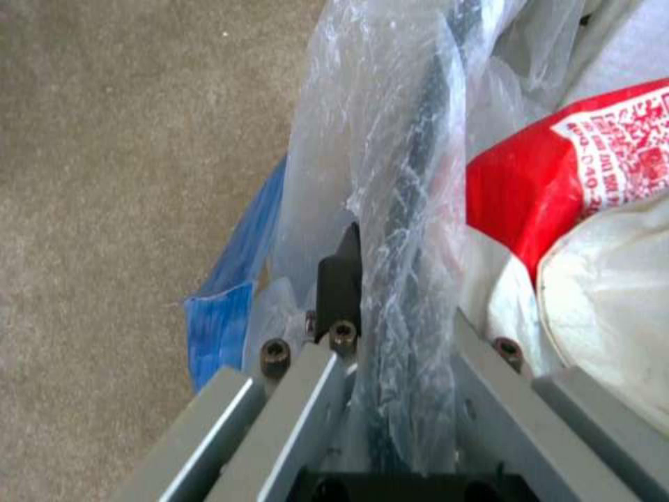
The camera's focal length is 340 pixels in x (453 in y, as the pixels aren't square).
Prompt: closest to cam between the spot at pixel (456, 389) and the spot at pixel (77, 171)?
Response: the spot at pixel (456, 389)

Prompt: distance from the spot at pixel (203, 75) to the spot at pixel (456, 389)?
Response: 42.4 cm

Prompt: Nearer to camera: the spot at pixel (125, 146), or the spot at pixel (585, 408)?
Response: the spot at pixel (585, 408)

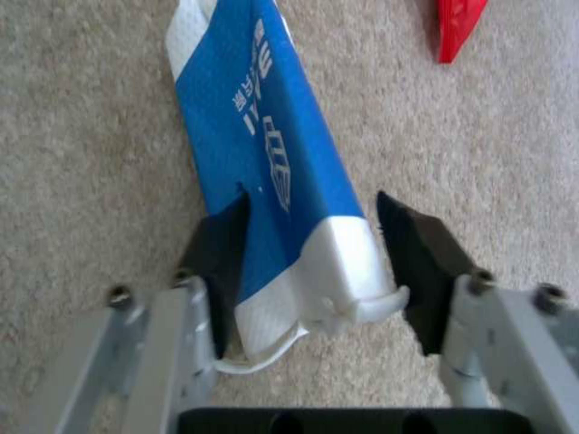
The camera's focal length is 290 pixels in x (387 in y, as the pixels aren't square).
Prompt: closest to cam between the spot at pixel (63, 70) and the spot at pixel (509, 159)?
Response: the spot at pixel (63, 70)

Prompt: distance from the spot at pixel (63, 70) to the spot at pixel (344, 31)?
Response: 16.0 cm

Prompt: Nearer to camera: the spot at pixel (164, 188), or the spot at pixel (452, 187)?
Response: the spot at pixel (164, 188)

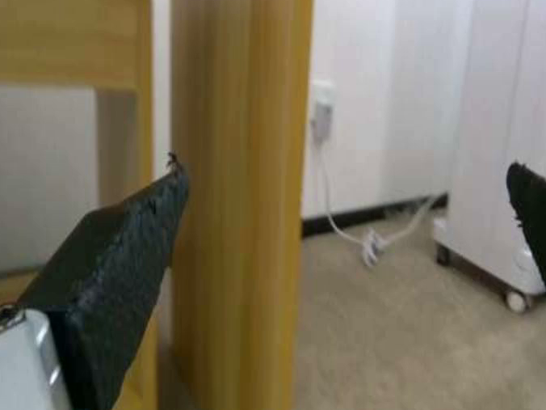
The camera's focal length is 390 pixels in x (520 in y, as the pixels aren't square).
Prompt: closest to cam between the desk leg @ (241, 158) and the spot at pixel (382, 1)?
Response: the desk leg @ (241, 158)

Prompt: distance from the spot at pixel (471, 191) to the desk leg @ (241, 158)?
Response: 79.4 cm

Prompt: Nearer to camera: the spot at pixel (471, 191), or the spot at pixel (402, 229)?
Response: the spot at pixel (471, 191)

